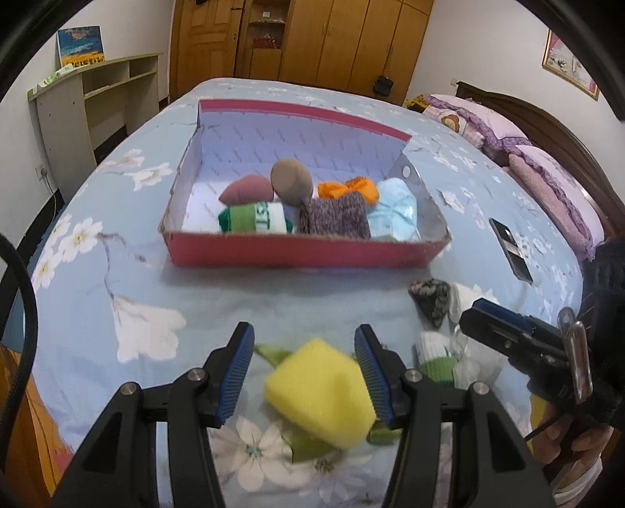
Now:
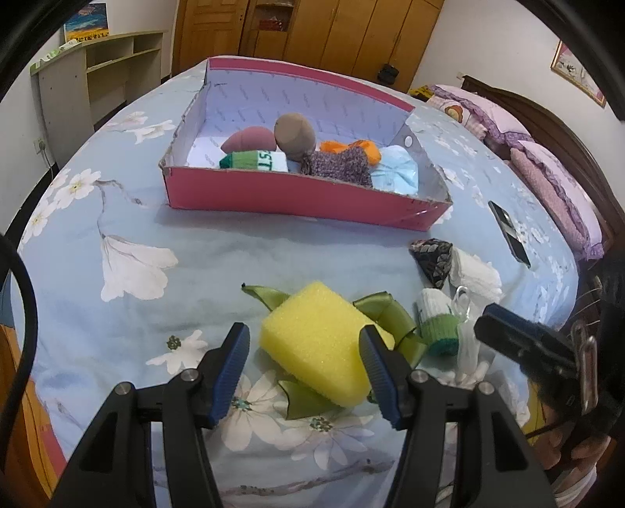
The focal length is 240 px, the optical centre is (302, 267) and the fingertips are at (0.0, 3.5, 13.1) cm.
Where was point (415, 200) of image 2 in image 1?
[413, 245]
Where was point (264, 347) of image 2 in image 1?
[270, 400]
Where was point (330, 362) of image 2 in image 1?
[330, 408]
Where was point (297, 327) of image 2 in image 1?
[299, 380]
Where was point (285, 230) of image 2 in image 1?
[287, 285]
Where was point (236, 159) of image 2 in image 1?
[234, 217]
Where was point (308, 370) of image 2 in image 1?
[310, 417]
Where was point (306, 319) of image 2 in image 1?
[307, 372]
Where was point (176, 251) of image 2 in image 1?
[183, 312]
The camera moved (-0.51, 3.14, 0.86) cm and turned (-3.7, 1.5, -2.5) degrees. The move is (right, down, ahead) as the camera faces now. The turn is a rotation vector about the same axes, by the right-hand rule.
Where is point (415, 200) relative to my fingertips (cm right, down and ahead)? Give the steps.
Match in image 1: (413, 245)
Lens distortion: too large to triangulate
Estimated depth ~ 19.8 cm
Right of the camera ~ 10.5 cm
Down from the camera ~ -6.2 cm
Offset = (right, down, depth) - fingertips = (10.5, -6.2, 19.8) - (0.0, 3.5, 13.1) = (10.5, -9.7, 6.7) cm
If I closed now, would that point be between the fingertips? no
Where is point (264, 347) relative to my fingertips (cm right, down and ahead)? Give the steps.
Match in image 1: (270, 400)
Lens distortion: too large to triangulate
Estimated depth ~ 12.8 cm
Right of the camera ~ -2.1 cm
Down from the camera ~ 4.5 cm
Offset = (right, down, depth) - fingertips = (-2.1, 4.5, 12.8) - (0.0, 3.5, 13.1) = (-2.1, 1.0, -0.3) cm
If I closed now, would that point be between the fingertips? maybe
